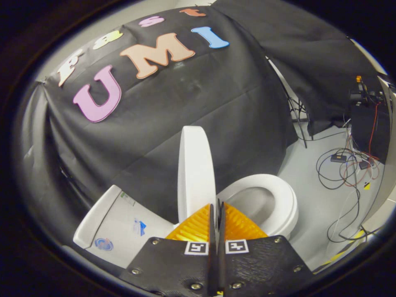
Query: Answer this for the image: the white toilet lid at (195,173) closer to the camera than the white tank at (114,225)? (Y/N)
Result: Y
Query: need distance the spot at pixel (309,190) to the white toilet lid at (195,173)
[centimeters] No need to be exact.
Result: 82 centimeters
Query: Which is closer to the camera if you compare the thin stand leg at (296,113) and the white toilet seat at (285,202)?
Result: The white toilet seat
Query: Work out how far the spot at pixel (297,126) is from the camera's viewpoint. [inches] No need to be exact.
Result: 40 inches
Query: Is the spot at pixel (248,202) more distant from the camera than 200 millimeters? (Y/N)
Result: Y
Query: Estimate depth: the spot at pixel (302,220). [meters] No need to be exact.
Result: 0.44 meters
